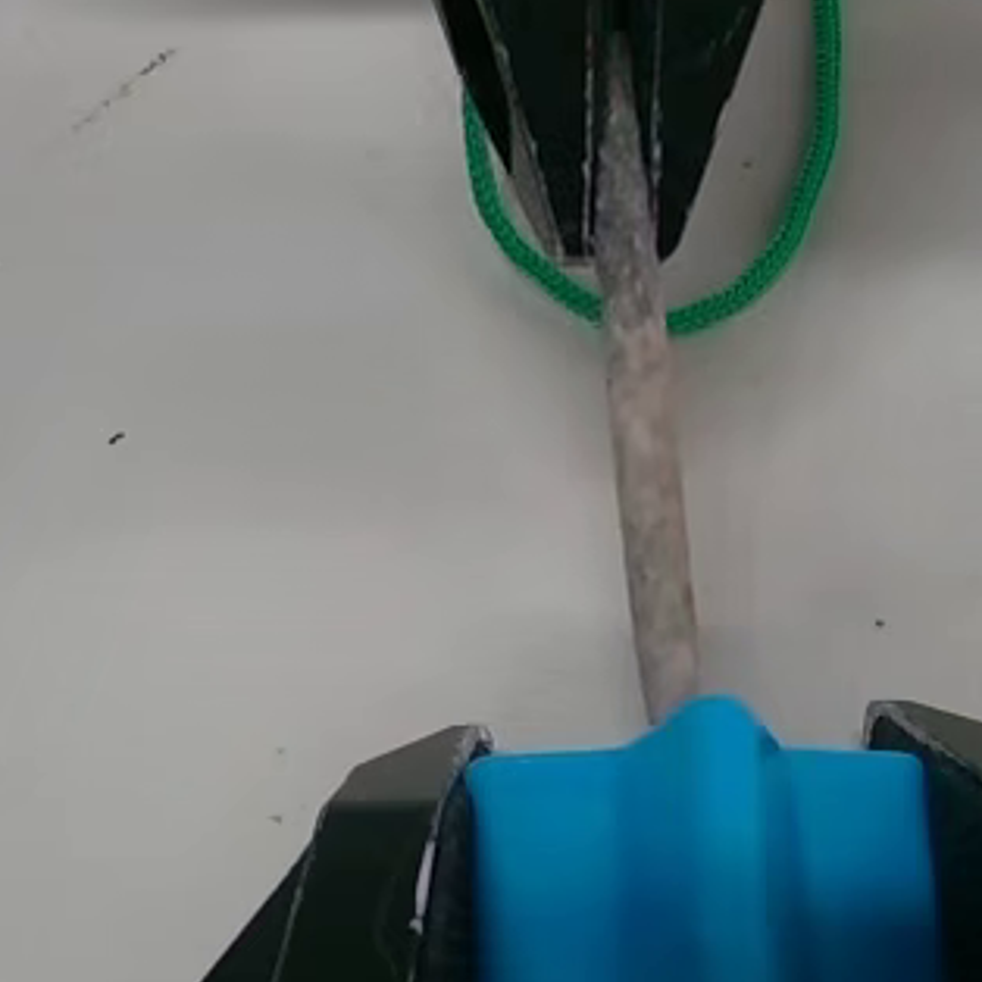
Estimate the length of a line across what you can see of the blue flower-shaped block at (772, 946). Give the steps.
Real span ≈ 3.0 cm
Edge pixels: (480, 953), (940, 942)
Span in pixels = √((940 − 480)² + (953 − 942)²) = 460 px
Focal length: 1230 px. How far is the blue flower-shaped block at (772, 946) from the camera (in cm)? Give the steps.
Depth = focal length × real span / span in pixels = 1230 × 3.0 / 460 = 8.0 cm
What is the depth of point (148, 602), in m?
0.111
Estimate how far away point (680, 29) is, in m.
0.086
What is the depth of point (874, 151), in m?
0.127
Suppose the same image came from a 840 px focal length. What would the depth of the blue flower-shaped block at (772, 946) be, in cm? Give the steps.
Depth = focal length × real span / span in pixels = 840 × 3.0 / 460 = 5.5 cm
